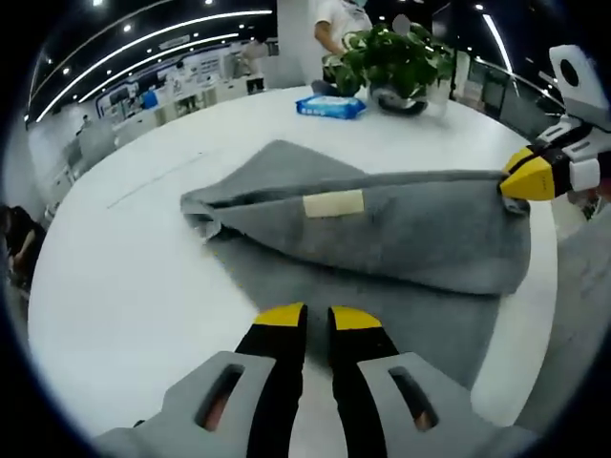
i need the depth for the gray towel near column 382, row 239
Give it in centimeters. 13.2cm
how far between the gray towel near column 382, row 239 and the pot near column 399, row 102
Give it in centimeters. 50.1cm
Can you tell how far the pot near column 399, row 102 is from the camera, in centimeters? 45.0cm
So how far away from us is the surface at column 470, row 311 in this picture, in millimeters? 110mm
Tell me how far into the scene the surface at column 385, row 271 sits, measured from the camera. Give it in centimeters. 13.1cm
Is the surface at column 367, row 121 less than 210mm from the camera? no
